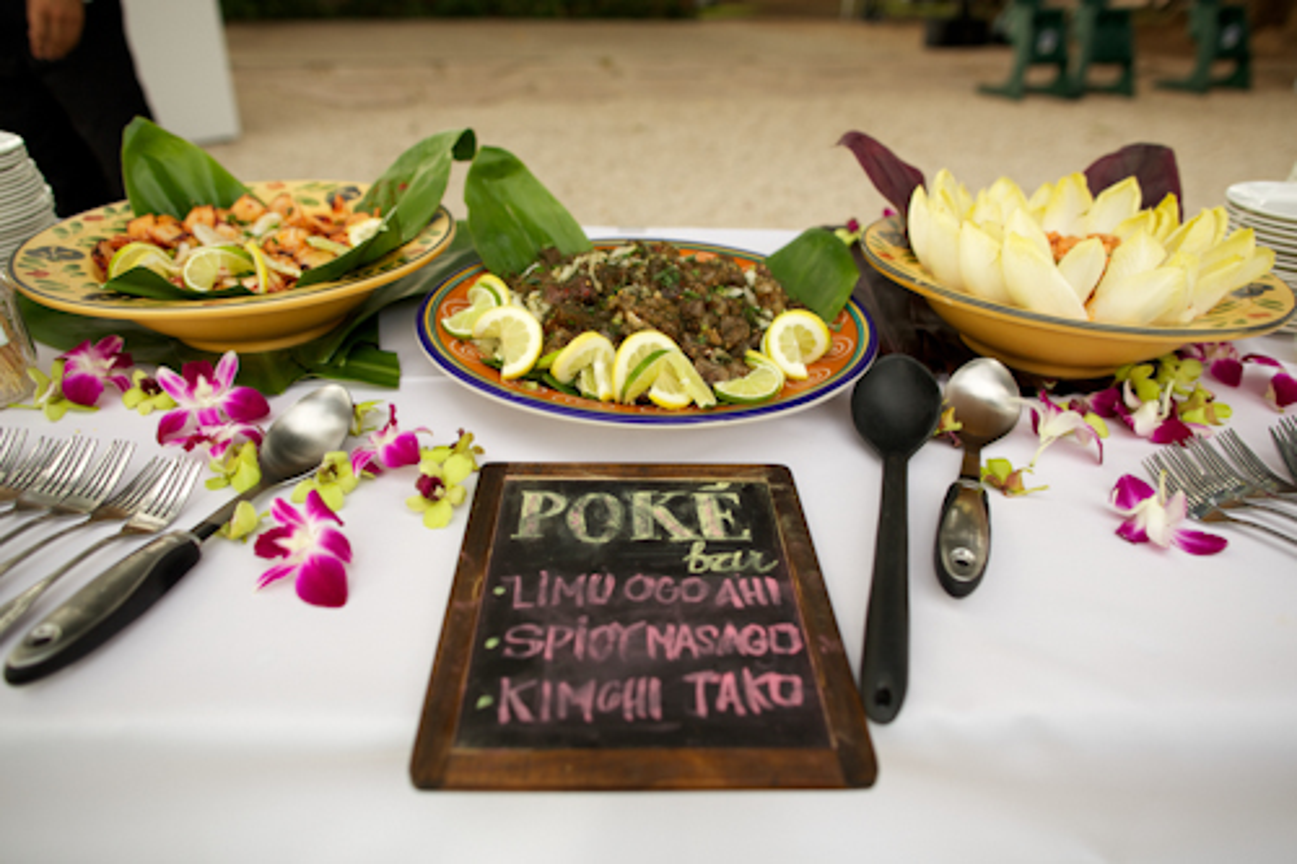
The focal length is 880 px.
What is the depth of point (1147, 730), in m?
0.469
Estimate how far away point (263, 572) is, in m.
0.522
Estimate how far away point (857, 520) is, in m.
0.587
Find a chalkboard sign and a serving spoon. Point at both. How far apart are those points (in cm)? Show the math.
Chalkboard sign: pixel (639, 636), depth ≈ 47.5 cm
Serving spoon: pixel (896, 439), depth ≈ 61.5 cm
Difference in the image plane ≈ 20.6 cm
Depth difference = 61.5 - 47.5 = 14.0 cm
Straight-line distance = √(difference in the image plane² + depth difference²) = √(20.6² + 14.0²) = 24.9 cm
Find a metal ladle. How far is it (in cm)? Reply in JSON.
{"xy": [966, 494], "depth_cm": 57.1}
